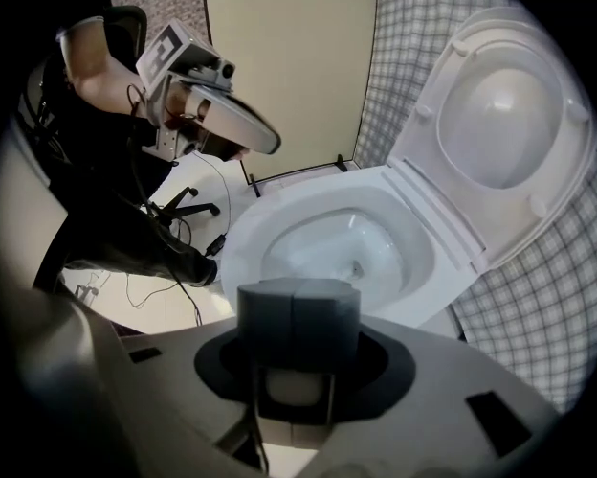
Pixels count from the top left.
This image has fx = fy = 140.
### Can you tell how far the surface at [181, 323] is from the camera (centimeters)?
Approximately 54.9 cm

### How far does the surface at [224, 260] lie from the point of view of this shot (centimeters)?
Approximately 22.2 cm

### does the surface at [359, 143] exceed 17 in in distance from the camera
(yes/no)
Yes

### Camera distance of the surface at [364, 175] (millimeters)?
Approximately 338 mm

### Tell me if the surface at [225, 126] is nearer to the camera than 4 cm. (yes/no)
No

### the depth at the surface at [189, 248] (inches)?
Approximately 18.7 in

